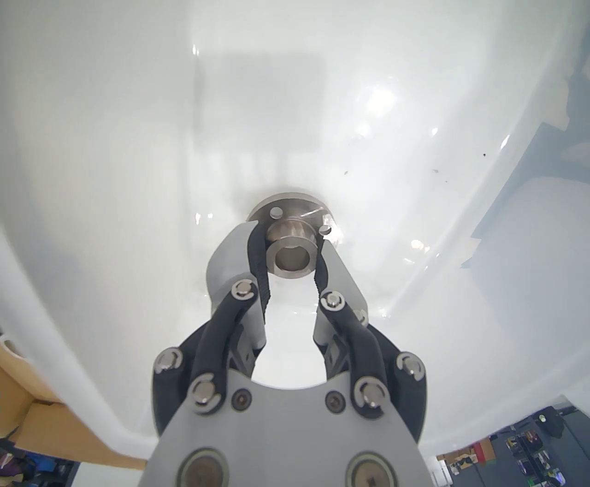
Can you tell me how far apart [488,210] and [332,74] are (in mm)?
135

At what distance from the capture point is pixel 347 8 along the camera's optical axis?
86 millimetres

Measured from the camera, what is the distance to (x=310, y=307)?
19.3cm

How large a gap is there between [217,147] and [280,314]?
0.470 feet

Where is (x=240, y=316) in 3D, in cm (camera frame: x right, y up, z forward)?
(-1.7, -2.5, 7.9)

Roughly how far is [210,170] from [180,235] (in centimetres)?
5.1

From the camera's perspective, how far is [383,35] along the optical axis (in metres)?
0.092

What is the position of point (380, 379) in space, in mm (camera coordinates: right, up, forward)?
(27, -38, 62)

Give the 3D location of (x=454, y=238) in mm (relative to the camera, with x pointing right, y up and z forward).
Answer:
(121, 5, 155)

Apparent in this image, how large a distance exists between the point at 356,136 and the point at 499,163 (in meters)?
0.092

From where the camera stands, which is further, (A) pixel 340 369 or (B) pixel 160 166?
(B) pixel 160 166

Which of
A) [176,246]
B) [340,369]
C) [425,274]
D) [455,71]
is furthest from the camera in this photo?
[425,274]

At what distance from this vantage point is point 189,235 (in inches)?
5.78

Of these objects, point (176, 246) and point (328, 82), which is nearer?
point (328, 82)

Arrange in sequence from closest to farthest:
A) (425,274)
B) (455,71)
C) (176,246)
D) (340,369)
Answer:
(340,369), (455,71), (176,246), (425,274)

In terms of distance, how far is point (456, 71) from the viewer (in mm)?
99

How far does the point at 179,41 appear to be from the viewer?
91mm

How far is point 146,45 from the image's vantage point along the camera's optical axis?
90 millimetres

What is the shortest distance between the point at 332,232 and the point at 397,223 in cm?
4.6

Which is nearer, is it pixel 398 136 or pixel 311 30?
pixel 311 30

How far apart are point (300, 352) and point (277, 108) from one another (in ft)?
0.732

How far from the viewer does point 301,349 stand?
0.760 ft

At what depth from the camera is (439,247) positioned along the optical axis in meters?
0.159
